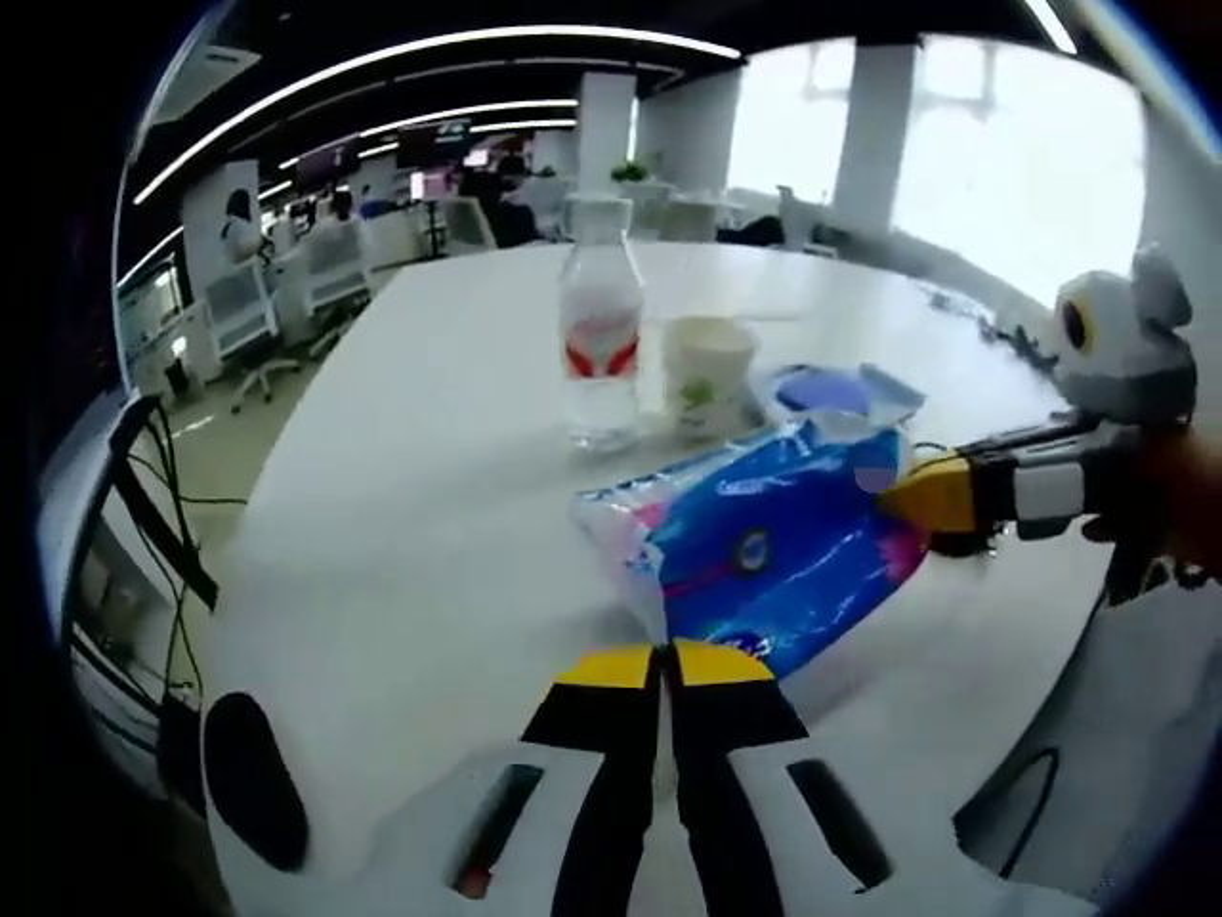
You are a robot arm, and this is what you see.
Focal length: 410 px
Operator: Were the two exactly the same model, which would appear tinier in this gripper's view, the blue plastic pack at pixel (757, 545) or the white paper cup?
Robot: the white paper cup
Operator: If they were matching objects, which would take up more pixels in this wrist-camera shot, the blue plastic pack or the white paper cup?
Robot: the blue plastic pack
